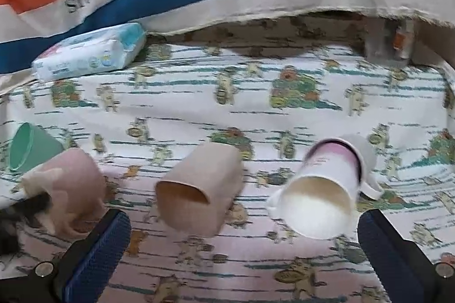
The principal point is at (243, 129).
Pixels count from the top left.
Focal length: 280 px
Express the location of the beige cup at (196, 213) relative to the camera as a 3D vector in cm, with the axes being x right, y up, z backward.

[-5.3, -9.0, -28.9]

